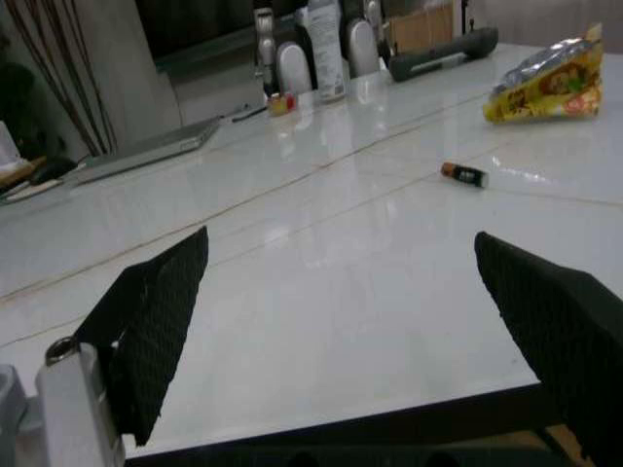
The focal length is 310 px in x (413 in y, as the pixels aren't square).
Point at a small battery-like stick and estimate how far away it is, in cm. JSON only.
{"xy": [462, 175], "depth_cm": 27.4}
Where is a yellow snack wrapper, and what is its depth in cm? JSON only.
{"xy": [545, 88], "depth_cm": 33.5}
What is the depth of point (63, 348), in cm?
6.7
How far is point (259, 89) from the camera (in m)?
2.37
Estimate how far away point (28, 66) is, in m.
2.23
